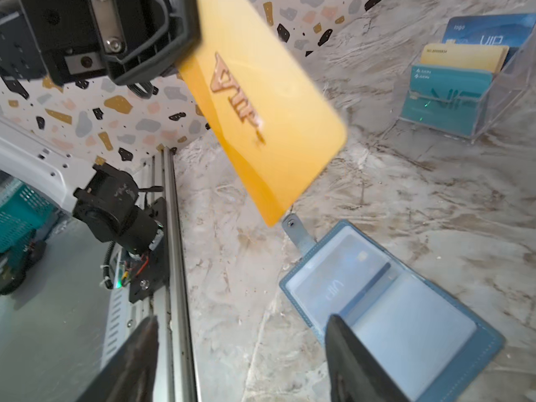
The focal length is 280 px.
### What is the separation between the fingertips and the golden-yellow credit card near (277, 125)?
6.5 cm.

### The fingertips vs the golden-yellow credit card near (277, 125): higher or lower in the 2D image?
Lower.

